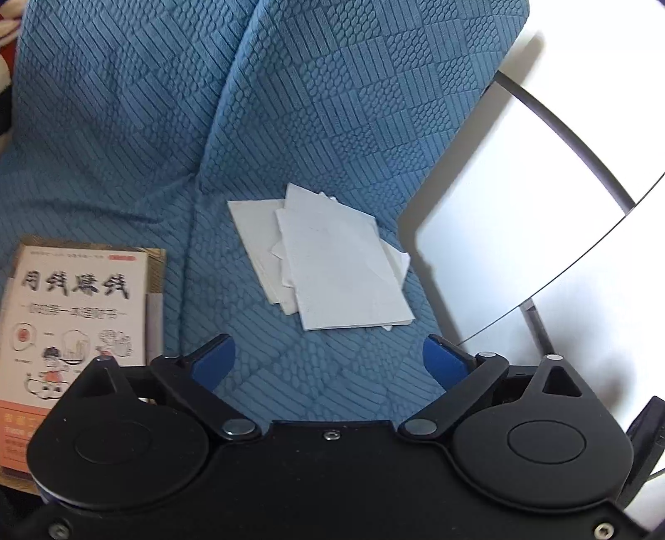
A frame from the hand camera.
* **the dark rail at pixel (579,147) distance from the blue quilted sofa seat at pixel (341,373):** 48.6 cm
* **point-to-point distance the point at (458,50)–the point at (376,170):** 24.3 cm
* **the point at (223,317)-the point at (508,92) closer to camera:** the point at (223,317)
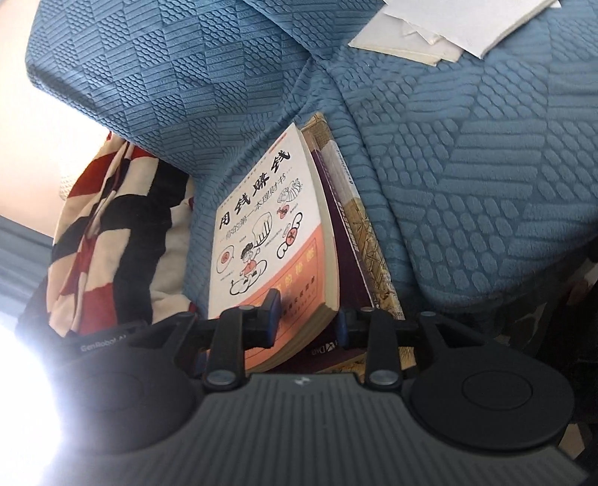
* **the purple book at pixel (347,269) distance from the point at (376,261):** 2.2 cm
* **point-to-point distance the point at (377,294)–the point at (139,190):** 48.8 cm
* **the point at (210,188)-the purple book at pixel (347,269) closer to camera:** the purple book at pixel (347,269)
